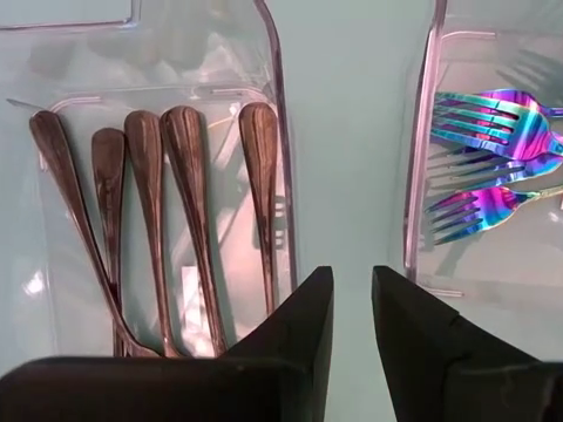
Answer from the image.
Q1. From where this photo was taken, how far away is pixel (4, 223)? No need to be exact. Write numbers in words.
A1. Twenty-four centimetres.

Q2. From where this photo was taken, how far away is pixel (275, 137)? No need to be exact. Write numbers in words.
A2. Twenty-one centimetres.

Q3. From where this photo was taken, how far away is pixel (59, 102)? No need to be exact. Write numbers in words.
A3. Twenty-three centimetres.

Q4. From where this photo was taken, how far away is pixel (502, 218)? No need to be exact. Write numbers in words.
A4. Eighteen centimetres.

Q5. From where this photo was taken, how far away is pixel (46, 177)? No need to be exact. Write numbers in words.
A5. Twenty-three centimetres.

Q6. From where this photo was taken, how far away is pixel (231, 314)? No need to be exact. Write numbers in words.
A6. Twenty-two centimetres.

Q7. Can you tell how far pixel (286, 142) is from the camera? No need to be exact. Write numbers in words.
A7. Twenty-one centimetres.

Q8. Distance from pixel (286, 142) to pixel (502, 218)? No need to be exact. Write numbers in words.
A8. Twelve centimetres.

